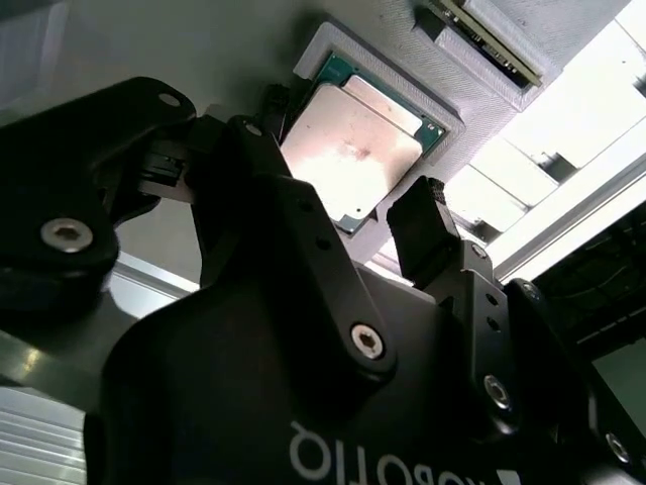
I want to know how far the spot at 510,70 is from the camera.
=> The spot at 510,70 sits about 11.0 cm away.
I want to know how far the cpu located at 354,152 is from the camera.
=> The cpu located at 354,152 sits about 13.8 cm away.
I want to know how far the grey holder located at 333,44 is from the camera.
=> The grey holder located at 333,44 sits about 11.9 cm away.
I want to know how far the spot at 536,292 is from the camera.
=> The spot at 536,292 sits about 12.4 cm away.
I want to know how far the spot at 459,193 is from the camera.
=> The spot at 459,193 sits about 17.3 cm away.
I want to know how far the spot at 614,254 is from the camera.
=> The spot at 614,254 sits about 122.0 cm away.
